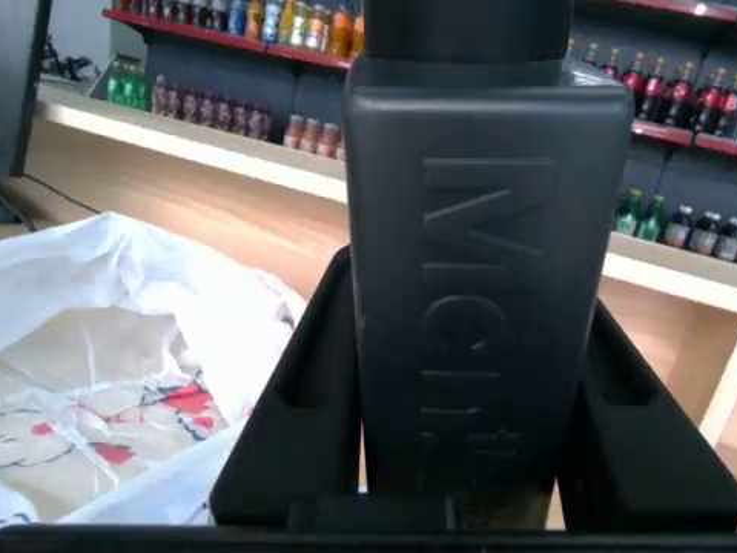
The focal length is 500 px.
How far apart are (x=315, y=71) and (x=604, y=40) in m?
1.116

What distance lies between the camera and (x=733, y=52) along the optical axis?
65.19 inches

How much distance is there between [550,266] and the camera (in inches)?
2.56

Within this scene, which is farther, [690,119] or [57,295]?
[690,119]

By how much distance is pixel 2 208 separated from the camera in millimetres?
712

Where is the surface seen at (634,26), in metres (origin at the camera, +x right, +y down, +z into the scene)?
(0.975, -0.915, 1.746)

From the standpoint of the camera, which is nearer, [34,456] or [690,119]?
[34,456]

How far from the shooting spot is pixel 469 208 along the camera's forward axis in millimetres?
62

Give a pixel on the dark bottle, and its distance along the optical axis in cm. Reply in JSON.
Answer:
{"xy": [677, 229], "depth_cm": 162.6}

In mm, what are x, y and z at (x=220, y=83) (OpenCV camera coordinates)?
(-637, -834, 2228)

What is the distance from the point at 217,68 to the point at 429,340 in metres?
2.414

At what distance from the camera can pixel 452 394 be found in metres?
0.076

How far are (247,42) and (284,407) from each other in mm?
2164

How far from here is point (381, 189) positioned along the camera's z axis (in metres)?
0.062

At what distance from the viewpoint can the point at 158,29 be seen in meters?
2.234

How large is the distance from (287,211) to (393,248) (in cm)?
56.9

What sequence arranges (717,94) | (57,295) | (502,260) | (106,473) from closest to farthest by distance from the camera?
(502,260) < (106,473) < (57,295) < (717,94)

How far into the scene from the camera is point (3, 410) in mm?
377
